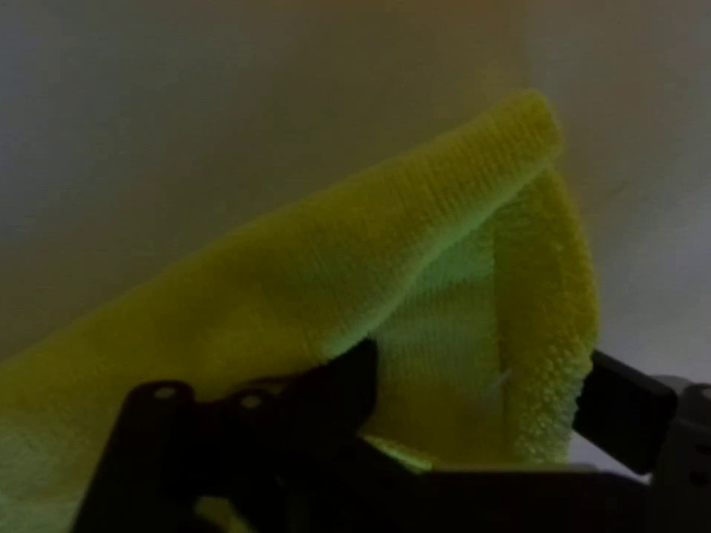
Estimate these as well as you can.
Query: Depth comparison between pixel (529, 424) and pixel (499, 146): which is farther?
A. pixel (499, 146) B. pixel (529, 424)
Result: B. pixel (529, 424)
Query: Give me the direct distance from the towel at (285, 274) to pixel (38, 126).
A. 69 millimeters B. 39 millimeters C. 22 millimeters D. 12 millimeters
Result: A. 69 millimeters
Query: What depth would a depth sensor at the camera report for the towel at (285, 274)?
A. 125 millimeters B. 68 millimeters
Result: A. 125 millimeters
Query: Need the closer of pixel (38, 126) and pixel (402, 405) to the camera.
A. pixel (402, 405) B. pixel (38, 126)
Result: B. pixel (38, 126)
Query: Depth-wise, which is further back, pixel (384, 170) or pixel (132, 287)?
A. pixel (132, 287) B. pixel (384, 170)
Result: A. pixel (132, 287)
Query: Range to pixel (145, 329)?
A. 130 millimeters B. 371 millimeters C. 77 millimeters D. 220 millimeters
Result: A. 130 millimeters
